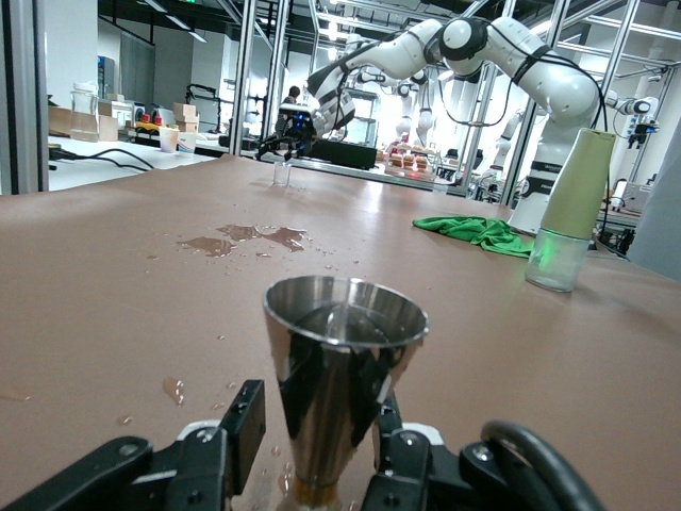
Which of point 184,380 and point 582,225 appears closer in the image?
point 184,380

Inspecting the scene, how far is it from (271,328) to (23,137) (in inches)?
23.49

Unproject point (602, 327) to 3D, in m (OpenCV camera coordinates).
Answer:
(0.313, 0.081, 0.494)

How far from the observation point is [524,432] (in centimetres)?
10.1

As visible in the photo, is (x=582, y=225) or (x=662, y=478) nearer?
(x=662, y=478)

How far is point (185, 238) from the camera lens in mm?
534

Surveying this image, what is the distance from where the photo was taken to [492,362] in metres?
0.35

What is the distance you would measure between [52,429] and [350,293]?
0.18 meters

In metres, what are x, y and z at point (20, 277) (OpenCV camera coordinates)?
(-0.275, 0.015, 0.348)

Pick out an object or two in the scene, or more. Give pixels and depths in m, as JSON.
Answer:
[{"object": "silver cup", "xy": [341, 389], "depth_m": 0.107}]

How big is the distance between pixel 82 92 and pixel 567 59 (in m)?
1.55

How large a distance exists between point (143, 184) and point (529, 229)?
0.93 metres

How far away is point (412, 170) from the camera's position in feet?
8.40

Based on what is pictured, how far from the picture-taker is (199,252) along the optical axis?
19.42 inches

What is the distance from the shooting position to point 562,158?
3.358ft

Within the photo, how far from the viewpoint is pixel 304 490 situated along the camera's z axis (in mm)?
133

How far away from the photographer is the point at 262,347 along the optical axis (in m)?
0.31

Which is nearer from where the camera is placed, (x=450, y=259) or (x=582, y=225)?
(x=582, y=225)
